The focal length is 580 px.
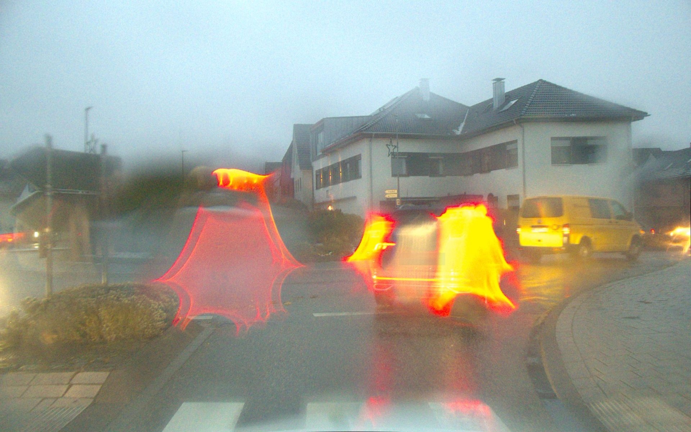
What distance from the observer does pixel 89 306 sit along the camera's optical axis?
6.35 meters

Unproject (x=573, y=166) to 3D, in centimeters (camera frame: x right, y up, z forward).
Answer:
(1423, 284, 3720)

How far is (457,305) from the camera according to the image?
838 cm

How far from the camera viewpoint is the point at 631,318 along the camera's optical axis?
763cm

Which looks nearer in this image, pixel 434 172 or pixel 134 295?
pixel 134 295

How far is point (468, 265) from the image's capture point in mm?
8438

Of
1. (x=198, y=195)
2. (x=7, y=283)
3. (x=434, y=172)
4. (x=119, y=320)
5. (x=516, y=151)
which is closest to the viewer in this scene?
(x=119, y=320)

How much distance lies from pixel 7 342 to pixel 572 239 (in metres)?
14.4

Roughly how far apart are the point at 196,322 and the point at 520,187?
32775mm

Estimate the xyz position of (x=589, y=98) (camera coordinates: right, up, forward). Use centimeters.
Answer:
(1594, 728, 3892)

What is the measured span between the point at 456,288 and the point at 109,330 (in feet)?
15.1

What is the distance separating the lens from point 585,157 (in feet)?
122

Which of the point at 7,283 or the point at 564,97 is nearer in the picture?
the point at 7,283

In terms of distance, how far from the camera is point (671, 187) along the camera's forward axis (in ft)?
207

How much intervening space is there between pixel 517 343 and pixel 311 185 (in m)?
54.5

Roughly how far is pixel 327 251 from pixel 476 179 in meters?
26.7

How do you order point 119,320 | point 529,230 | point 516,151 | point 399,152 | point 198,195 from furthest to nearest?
point 399,152
point 516,151
point 198,195
point 529,230
point 119,320

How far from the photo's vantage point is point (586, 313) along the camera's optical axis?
26.5ft

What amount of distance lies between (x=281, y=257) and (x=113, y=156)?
10.3 meters

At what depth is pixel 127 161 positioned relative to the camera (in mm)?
7433

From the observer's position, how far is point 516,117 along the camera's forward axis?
36725 mm

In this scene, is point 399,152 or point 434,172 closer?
point 399,152

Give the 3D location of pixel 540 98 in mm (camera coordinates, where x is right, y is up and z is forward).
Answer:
(12572, 7175, 38539)
